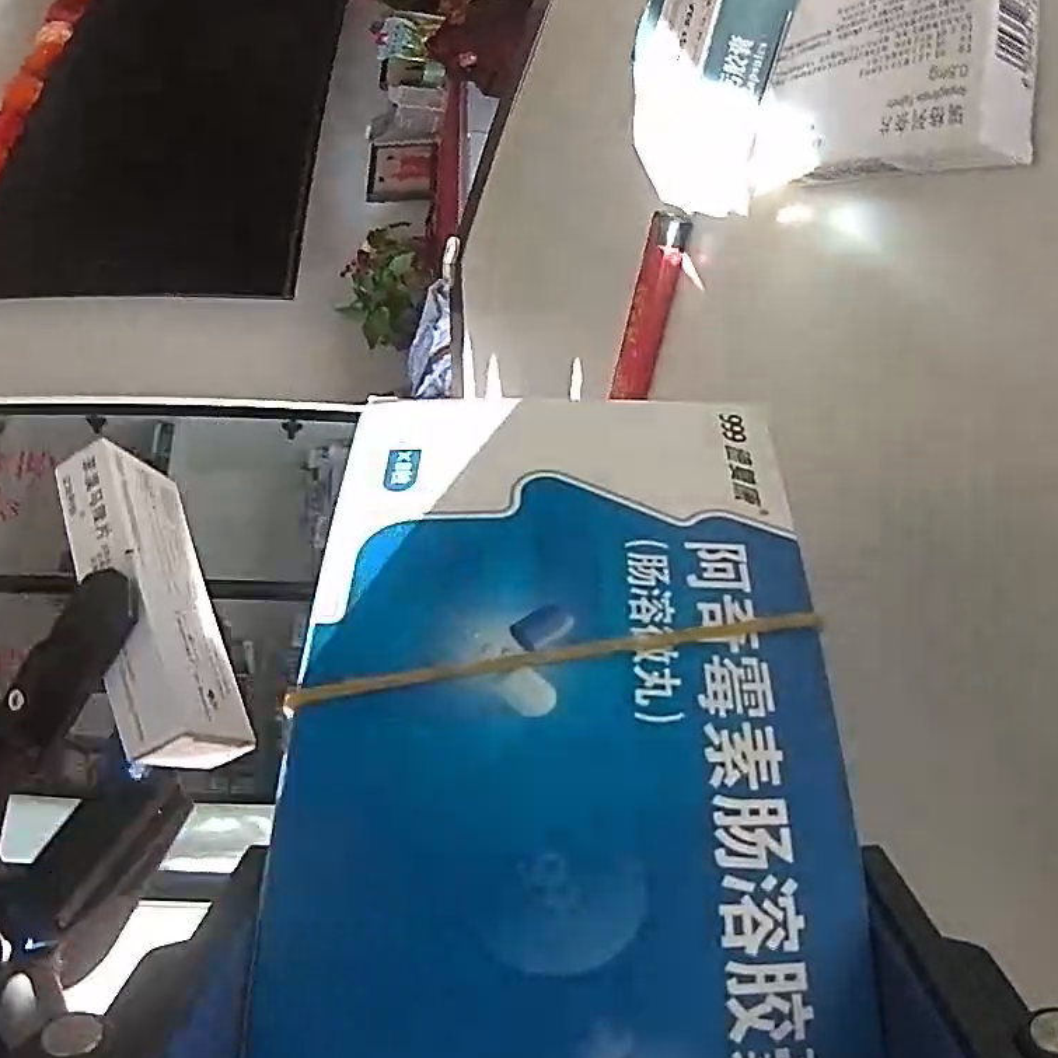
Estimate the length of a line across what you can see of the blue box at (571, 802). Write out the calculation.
Real size ≈ 7.6 cm
Endpoints: (276, 802), (851, 802)
Apparent size = 851 - 276 = 575 px
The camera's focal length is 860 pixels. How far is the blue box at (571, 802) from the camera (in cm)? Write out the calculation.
Depth = focal length · real size / apparent size = 860 · 7.6 / 575 = 11.4 cm
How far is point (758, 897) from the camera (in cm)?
10.2
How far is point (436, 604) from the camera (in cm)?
12.7
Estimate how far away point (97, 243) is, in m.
2.04
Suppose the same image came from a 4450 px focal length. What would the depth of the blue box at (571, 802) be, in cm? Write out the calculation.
Depth = focal length · real size / apparent size = 4450 · 7.6 / 575 = 58.8 cm
